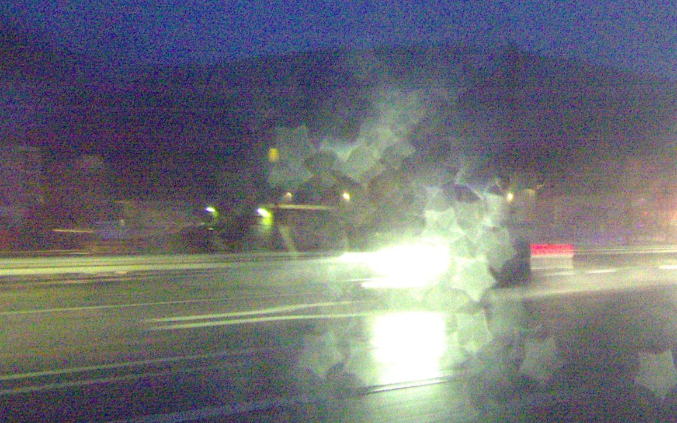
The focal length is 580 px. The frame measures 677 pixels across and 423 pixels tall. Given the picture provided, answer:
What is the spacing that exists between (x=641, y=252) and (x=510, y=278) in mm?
12174

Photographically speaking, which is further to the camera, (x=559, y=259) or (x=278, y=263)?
(x=278, y=263)

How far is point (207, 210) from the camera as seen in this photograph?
4295 centimetres

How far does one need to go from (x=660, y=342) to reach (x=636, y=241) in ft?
48.1

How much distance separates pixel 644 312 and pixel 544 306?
1617 mm

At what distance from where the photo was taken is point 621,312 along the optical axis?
28.7 ft

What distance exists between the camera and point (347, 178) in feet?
171

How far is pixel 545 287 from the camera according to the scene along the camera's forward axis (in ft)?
38.9

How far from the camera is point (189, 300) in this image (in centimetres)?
1246

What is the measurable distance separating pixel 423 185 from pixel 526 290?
5274cm

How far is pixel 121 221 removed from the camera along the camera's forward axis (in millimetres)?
48094

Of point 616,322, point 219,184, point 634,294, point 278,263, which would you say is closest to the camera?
point 616,322

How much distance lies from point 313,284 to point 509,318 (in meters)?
6.24

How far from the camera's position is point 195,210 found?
165ft

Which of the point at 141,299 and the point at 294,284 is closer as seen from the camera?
the point at 141,299

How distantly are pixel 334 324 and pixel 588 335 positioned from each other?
3.47 metres

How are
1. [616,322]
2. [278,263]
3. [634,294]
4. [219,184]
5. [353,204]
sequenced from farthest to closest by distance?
[353,204], [219,184], [278,263], [634,294], [616,322]

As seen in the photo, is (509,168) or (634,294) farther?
(509,168)

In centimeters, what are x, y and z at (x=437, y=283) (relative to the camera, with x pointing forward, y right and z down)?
(1096, 192, 133)

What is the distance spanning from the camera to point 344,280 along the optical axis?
14.0 metres

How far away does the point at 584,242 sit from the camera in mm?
18326

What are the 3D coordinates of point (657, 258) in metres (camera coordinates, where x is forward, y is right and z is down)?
(19.94, 11.88, 1.68)

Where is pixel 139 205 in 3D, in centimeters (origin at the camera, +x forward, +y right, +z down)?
(4844, -1537, -41)
